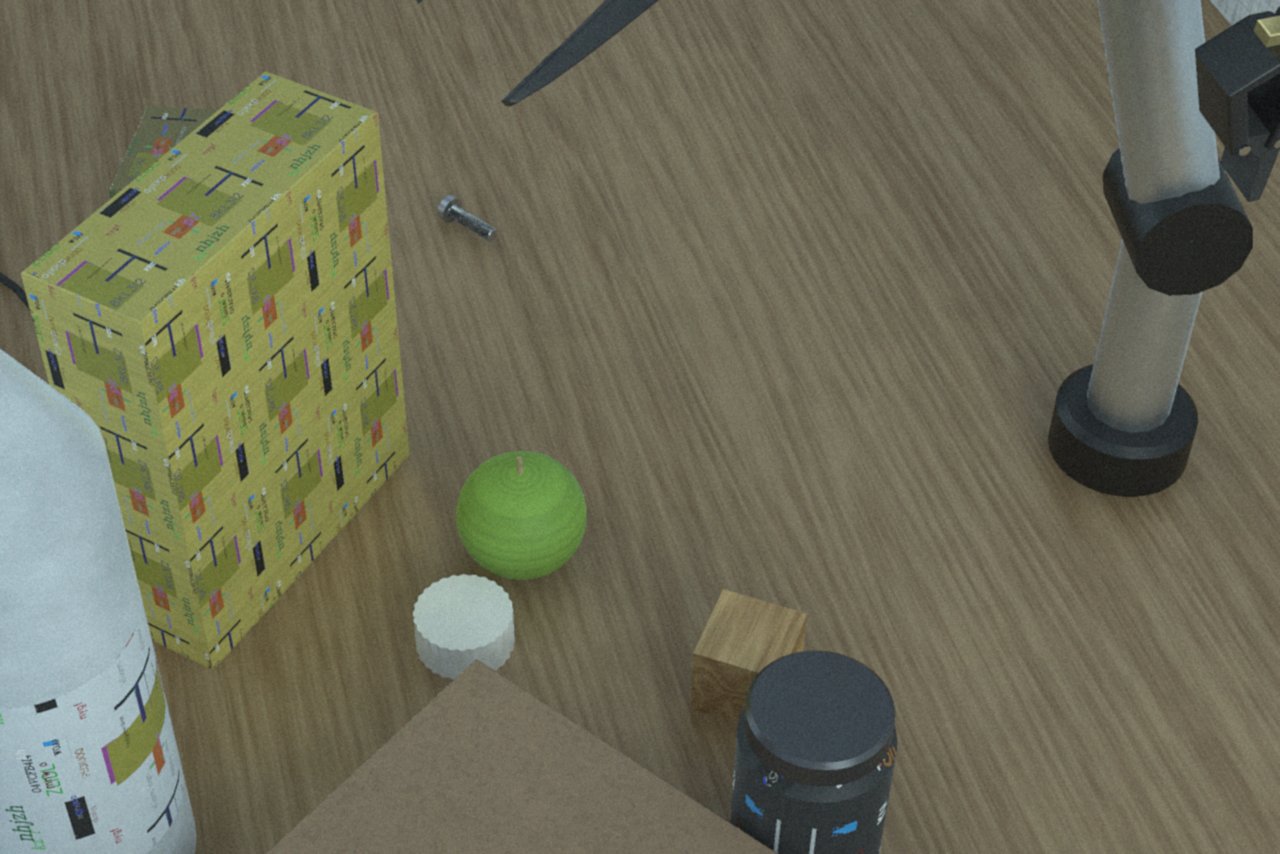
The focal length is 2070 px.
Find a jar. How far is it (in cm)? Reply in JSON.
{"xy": [815, 756], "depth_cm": 80.8}
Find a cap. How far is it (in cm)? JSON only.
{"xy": [463, 624], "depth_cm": 95.2}
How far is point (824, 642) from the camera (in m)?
0.97
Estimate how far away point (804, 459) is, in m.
1.06
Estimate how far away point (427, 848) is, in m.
0.84
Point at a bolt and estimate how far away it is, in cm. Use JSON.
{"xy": [456, 213], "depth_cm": 118.5}
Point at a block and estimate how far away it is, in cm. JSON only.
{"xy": [740, 650], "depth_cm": 91.9}
